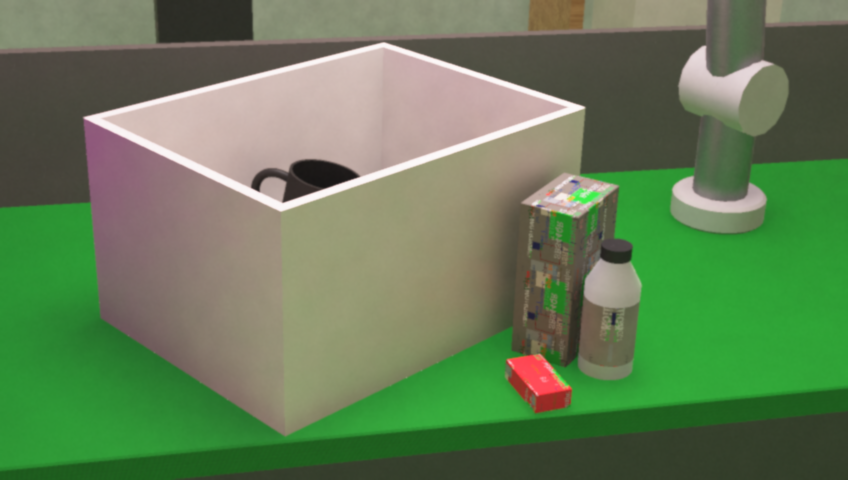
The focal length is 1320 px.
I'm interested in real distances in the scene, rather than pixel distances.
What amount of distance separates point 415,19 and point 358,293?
3.690 m

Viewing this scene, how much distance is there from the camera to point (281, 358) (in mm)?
1148

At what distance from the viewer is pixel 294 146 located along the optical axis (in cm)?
147.3

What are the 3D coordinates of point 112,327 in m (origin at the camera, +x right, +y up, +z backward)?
(-0.320, -0.090, -1.352)

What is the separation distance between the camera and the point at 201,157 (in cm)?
138.3

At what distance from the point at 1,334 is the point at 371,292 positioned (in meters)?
0.404

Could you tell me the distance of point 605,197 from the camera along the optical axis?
128.3 cm

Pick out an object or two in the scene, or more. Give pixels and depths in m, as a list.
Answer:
- box (558, 263): 1.265 m

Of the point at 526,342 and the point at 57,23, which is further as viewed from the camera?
the point at 57,23

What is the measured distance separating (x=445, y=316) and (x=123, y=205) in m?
0.330

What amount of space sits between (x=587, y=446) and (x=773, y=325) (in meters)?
0.792

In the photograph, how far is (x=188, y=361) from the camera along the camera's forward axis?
126.5 cm

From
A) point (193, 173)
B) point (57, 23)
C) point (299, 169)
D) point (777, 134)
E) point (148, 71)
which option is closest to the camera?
point (193, 173)

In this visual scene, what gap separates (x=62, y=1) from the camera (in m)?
4.530

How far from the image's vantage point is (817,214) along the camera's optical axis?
1671mm

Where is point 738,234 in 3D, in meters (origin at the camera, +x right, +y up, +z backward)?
(0.384, 0.007, -1.608)

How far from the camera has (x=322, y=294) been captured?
1155 millimetres

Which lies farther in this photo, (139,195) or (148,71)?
(148,71)
